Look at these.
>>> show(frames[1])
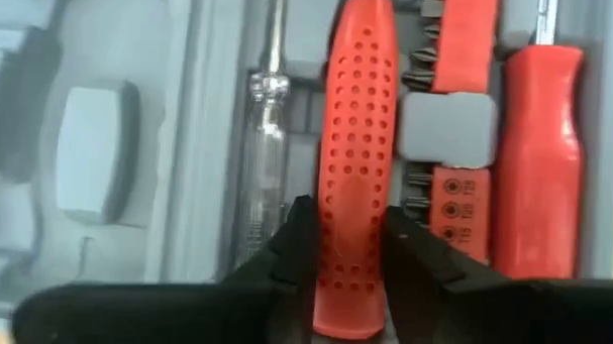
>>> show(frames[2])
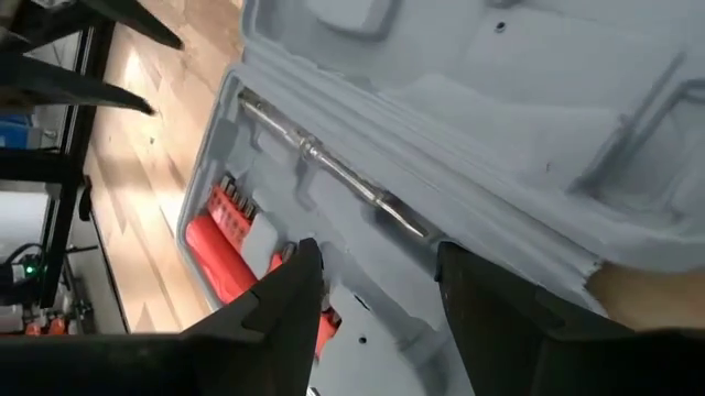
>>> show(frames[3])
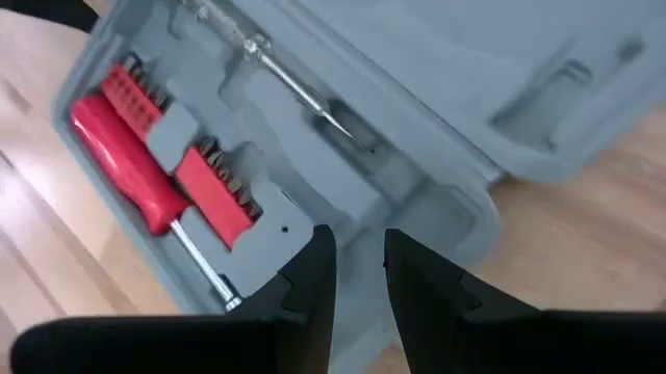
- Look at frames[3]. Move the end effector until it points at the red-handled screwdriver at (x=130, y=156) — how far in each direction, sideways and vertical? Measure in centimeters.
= left 11.2, then up 1.1
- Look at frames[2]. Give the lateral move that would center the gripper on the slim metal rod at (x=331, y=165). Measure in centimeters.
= left 1.9
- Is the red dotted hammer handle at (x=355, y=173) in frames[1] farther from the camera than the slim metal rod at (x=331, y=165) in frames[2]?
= No.
